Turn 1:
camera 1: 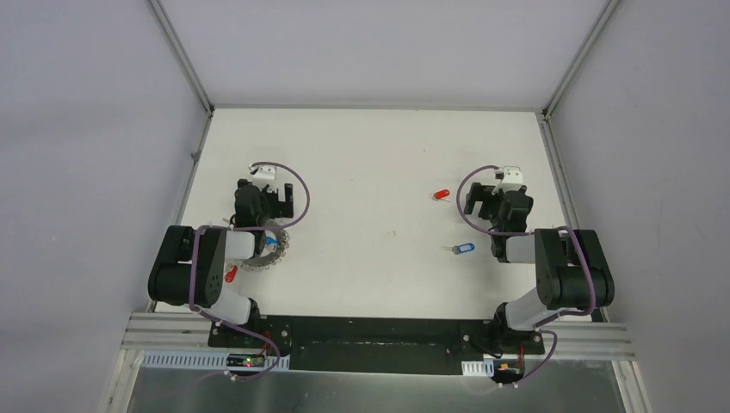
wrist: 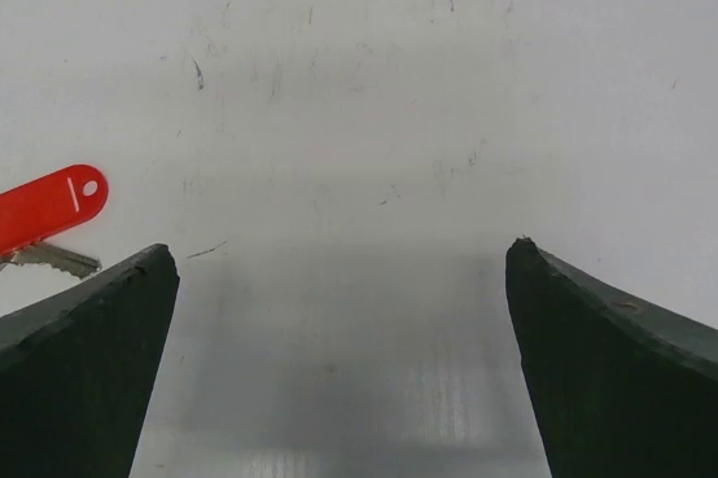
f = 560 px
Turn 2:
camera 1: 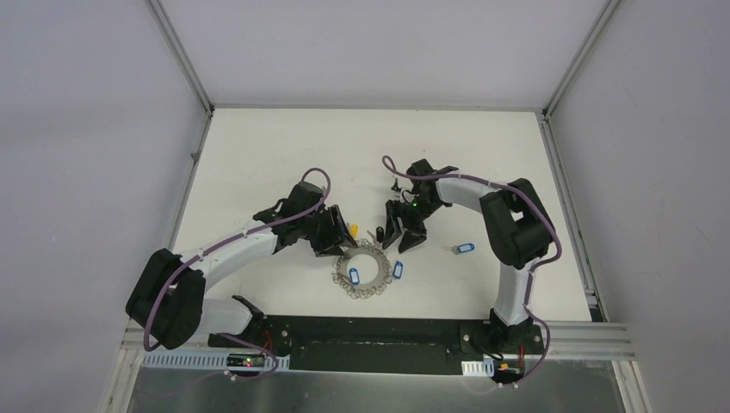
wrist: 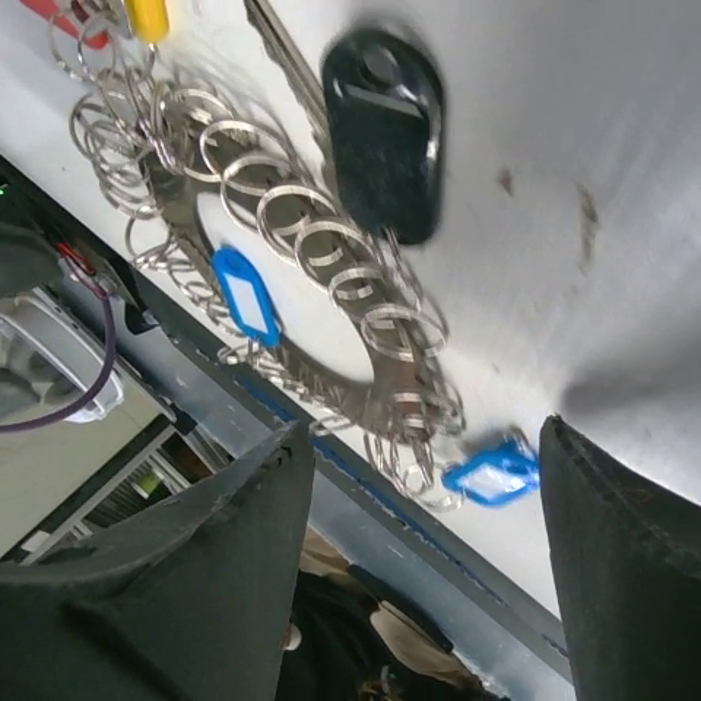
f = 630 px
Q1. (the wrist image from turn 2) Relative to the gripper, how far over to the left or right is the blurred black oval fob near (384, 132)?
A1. left: 7 millimeters

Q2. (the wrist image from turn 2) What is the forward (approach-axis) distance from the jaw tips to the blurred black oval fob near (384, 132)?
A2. 19 millimeters

